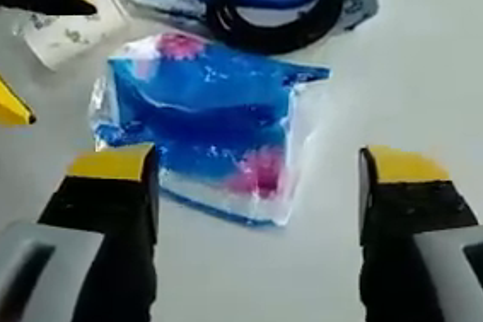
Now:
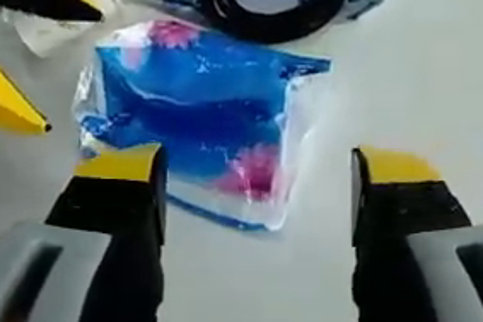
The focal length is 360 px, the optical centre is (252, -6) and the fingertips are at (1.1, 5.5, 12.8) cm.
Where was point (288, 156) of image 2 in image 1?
[293, 157]
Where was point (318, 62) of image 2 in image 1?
[317, 70]
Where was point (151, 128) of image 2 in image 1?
[161, 134]
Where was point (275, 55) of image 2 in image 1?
[277, 65]
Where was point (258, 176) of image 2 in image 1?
[265, 176]
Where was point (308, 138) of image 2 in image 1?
[310, 141]
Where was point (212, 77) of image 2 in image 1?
[219, 86]
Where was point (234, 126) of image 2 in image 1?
[241, 130]
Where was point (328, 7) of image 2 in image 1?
[326, 19]
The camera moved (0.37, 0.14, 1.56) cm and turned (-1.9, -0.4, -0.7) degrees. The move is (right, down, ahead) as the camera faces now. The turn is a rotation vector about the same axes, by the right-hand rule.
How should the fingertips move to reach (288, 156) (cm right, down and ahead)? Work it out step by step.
Same point in image 1: (293, 157)
Lens distortion: too large to triangulate
Depth ~ 17.0 cm
Right of the camera ~ 1.9 cm
Down from the camera ~ 8.3 cm
From the fingertips = (right, down, depth) - fingertips = (1.9, 8.3, 17.0) - (1.1, 5.5, 12.8) = (0.8, 2.8, 4.2) cm
Between the fingers? no
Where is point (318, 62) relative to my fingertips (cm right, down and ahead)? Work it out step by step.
Same point in image 1: (317, 70)
Lens distortion: small
With the camera's turn undone = (317, 70) rotated by (1.9, 0.4, 0.7) degrees = (318, 58)
Disparity in y = 58 - 62 = -4 px, too small to triangulate
Depth ~ 21.0 cm
Right of the camera = (x - centre x) * depth / focal length = (318 - 252) * 21.0 / 360 = 3.9 cm
Down from the camera = (y - centre y) * depth / focal length = (62 - (-6)) * 21.0 / 360 = 4.0 cm
From the fingertips = (right, down, depth) - fingertips = (3.9, 4.0, 21.0) - (1.1, 5.5, 12.8) = (2.8, -1.5, 8.2) cm
Between the fingers? no
